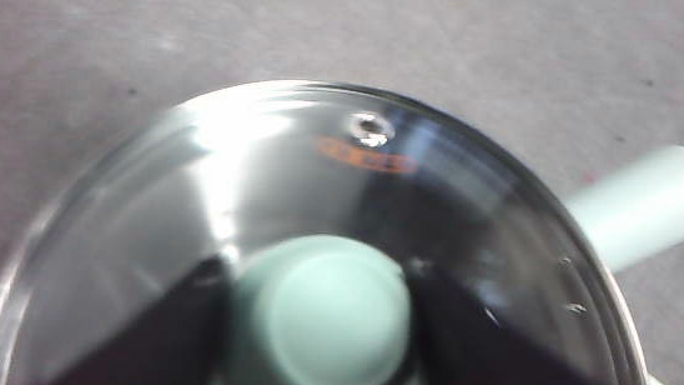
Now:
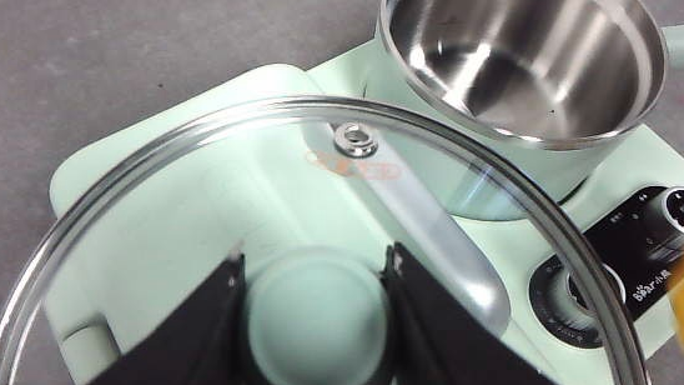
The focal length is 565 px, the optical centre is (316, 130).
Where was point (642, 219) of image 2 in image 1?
out of view
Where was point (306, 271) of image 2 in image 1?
moved
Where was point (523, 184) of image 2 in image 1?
moved
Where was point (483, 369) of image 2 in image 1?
on the gripper
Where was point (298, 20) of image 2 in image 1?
out of view
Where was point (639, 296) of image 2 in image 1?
out of view
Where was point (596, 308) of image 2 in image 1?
moved
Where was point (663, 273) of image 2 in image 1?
out of view
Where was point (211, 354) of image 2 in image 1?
on the gripper
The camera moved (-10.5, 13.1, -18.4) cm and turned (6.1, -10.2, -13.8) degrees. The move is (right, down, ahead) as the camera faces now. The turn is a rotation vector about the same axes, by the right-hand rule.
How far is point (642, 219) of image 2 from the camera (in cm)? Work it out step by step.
Match in image 1: out of view, so can't triangulate
Depth by eye ≈ 34.0 cm
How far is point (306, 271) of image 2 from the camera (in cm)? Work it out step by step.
Match in image 1: it moved, so can't triangulate
Depth by eye ≈ 10.6 cm
